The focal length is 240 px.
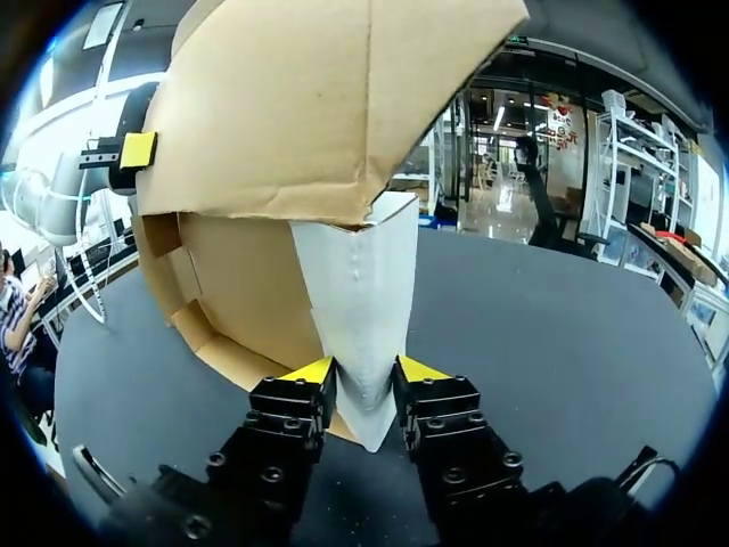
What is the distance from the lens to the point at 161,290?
0.538 ft

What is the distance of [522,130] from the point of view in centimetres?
286.3

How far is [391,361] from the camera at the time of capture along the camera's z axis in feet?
0.329

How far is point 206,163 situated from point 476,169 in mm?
4946

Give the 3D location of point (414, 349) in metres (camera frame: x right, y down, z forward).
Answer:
(0.038, 0.061, 0.187)

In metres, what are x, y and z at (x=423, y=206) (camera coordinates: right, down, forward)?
(0.616, -0.744, 2.530)

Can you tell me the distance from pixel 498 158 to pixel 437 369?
15.585 ft

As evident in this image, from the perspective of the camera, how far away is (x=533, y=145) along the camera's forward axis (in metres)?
0.972

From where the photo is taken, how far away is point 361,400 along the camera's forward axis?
0.323 ft

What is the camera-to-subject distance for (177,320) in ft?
0.547

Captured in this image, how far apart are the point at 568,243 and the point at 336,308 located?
1.631 meters

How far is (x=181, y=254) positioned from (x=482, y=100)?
16.839 feet

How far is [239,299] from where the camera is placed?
152mm

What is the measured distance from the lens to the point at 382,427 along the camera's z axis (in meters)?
0.112

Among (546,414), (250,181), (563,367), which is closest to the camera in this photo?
(250,181)

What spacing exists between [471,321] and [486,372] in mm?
63

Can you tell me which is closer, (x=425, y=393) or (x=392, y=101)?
(x=392, y=101)

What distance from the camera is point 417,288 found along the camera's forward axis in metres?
0.272

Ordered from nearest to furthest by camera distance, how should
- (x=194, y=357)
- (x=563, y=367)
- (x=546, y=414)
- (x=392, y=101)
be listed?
(x=392, y=101), (x=546, y=414), (x=563, y=367), (x=194, y=357)

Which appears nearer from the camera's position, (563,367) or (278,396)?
(278,396)

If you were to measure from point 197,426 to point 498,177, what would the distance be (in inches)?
186.71

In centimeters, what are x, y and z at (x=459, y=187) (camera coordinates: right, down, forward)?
(96.3, -90.6, 226.2)

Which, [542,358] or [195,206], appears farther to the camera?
[542,358]
